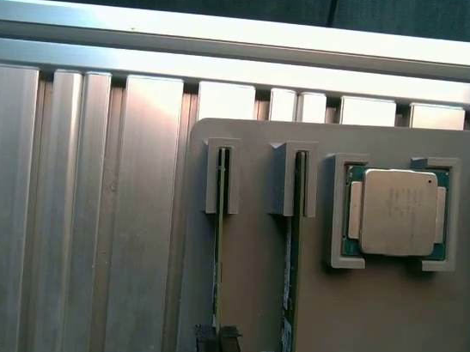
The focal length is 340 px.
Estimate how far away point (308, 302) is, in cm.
18.0
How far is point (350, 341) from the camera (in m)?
0.181
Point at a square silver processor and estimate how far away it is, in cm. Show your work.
Location: (399, 197)
Endpoints: (396, 255), (401, 170)
Size in pixels = √((401 - 396)² + (255 - 170)²) = 85 px
Physical size ≈ 4.2 cm
Distance = focal length · physical size / size in pixels = 340 · 4.2 / 85 = 16.8 cm
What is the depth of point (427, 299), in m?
0.182
